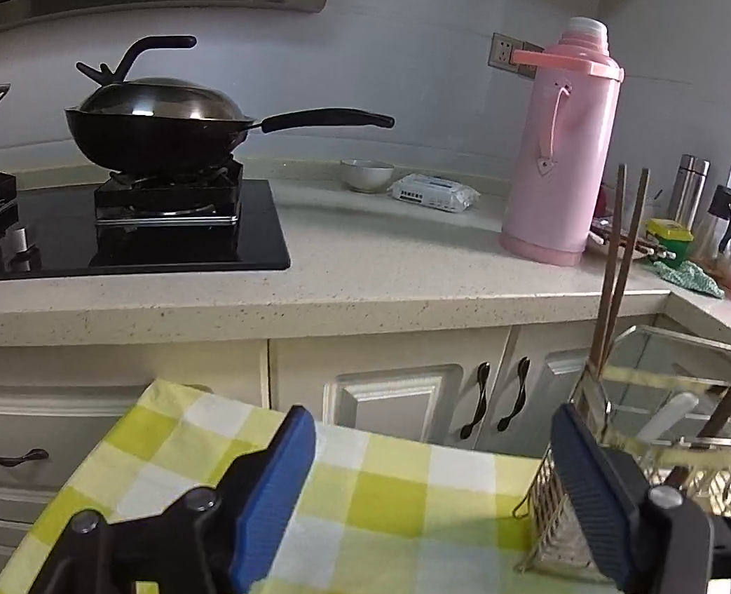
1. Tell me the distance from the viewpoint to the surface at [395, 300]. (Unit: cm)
Roughly 41.8 cm.
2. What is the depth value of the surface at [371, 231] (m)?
Roughly 0.614 m.
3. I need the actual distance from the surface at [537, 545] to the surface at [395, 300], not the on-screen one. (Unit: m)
Roughly 0.257 m.
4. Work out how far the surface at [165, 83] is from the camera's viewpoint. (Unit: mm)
Roughly 498 mm.
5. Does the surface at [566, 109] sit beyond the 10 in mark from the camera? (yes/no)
Yes.
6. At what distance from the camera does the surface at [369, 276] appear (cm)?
Roughly 46.3 cm.
